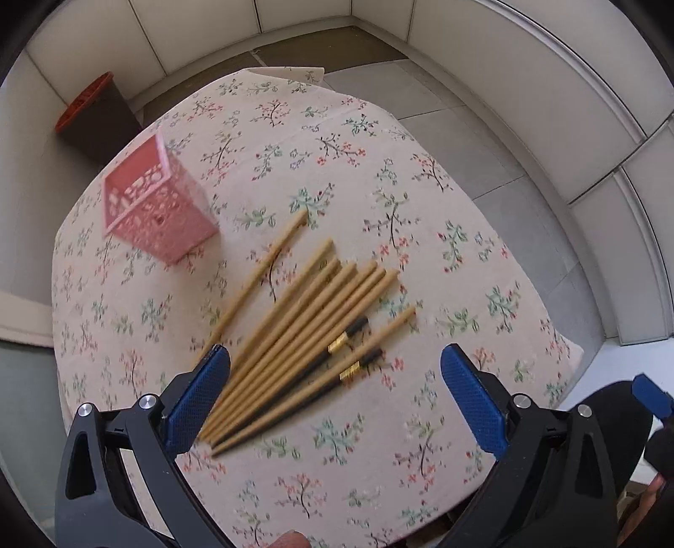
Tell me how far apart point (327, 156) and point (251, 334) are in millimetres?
193

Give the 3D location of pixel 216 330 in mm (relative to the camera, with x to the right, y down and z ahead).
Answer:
(-107, 48, 209)

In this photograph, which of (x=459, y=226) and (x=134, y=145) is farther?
(x=134, y=145)

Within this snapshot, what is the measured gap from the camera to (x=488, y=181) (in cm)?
55.5

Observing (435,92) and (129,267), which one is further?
(435,92)

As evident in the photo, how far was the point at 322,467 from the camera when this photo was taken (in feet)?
0.591

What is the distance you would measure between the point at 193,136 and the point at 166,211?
0.589ft

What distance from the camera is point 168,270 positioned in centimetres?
22.5

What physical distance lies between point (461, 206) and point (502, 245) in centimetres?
6.0

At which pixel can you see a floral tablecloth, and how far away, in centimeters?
(379, 442), 18.6 centimeters

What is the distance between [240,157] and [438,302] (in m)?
0.257

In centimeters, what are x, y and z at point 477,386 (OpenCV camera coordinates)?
(5.0, 4.0, 7.7)

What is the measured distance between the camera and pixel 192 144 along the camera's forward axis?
25.9 cm

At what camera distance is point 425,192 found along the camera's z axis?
0.795 ft

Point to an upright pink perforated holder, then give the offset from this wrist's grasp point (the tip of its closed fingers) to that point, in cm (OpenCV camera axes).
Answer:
[155, 207], offset (-12.7, -8.3, 1.4)

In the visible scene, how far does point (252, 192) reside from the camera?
0.245 m

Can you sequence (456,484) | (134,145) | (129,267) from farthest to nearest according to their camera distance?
(134,145)
(129,267)
(456,484)

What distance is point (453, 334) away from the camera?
0.208m

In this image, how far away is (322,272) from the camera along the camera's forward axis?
21.7 cm
